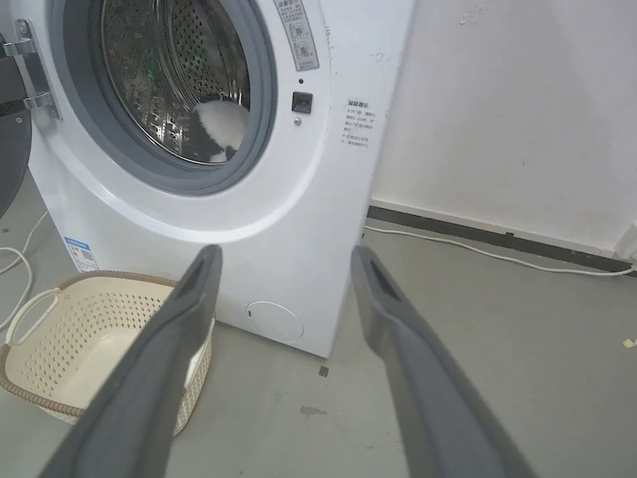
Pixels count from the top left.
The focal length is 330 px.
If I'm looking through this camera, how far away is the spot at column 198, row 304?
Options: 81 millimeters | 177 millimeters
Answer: 81 millimeters
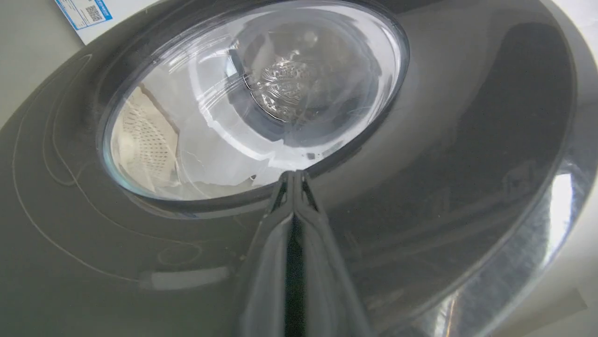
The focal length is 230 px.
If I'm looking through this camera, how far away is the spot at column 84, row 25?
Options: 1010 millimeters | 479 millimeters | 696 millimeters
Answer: 479 millimeters
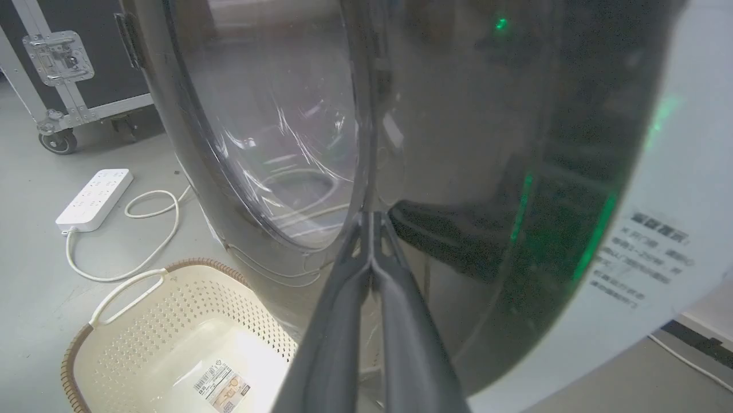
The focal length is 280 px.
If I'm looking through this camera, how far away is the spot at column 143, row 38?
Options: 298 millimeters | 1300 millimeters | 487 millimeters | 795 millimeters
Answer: 298 millimeters
